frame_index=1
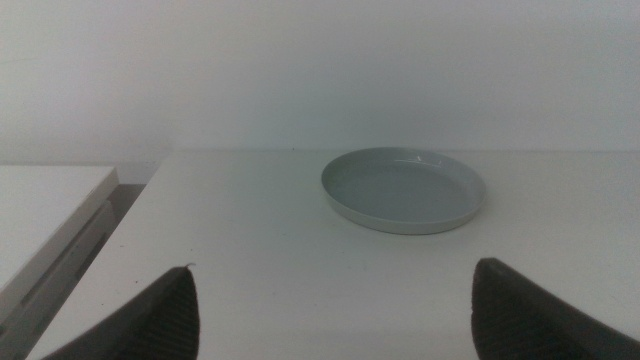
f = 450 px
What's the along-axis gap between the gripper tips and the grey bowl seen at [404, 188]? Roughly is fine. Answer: Approximately 40 centimeters.
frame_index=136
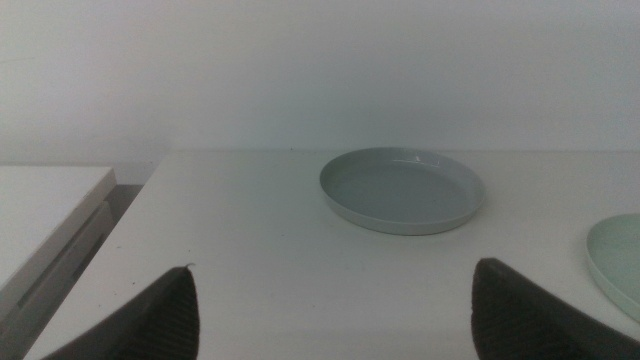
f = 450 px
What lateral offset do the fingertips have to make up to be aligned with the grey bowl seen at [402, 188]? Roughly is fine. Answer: For the grey bowl seen at [402, 188]: 9 centimeters to the right.
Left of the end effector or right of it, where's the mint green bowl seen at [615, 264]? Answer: The answer is right.
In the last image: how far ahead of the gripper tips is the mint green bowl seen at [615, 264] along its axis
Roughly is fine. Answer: Roughly 26 centimeters ahead of the tips.
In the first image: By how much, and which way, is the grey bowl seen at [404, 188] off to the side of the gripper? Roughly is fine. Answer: Best guess: 10 centimeters to the right.
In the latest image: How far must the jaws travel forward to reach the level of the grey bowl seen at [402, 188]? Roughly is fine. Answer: It's 40 centimeters.
